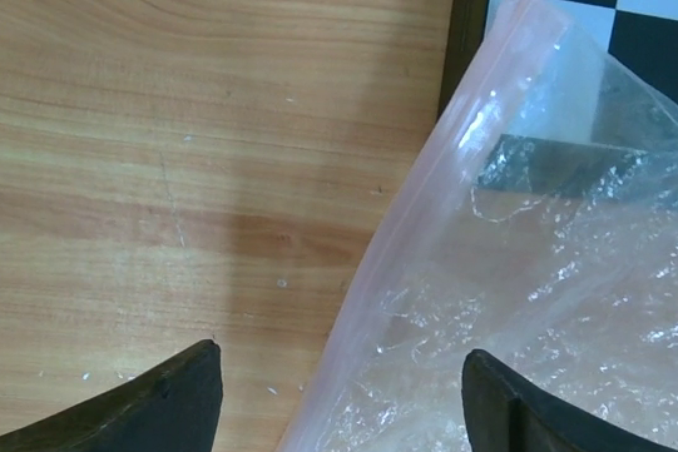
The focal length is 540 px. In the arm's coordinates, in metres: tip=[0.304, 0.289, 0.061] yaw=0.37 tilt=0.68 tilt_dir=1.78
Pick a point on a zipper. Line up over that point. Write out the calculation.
Zipper: pixel (386, 282)
Where the gripper would land: (330, 315)
Error right in the image ≈ 0.019 m
Error up in the image ≈ 0.012 m
Image right, in the arm's axes = (cos(yaw), sin(yaw)) = (cos(0.37), sin(0.37)) = (0.932, 0.362)
Image up, in the arm's axes = (-sin(yaw), cos(yaw)) = (-0.362, 0.932)
Move = error right · image right + error up · image up = 0.019 · (0.932, 0.362) + 0.012 · (-0.362, 0.932) = (0.013, 0.018) m
New position = tip + move = (0.304, 0.289) + (0.013, 0.018) = (0.317, 0.307) m
Length of the move = √(0.013² + 0.018²) = 0.022 m
Lined up before the move (within 0.02 m)? 0.022 ≥ 0.02, so no
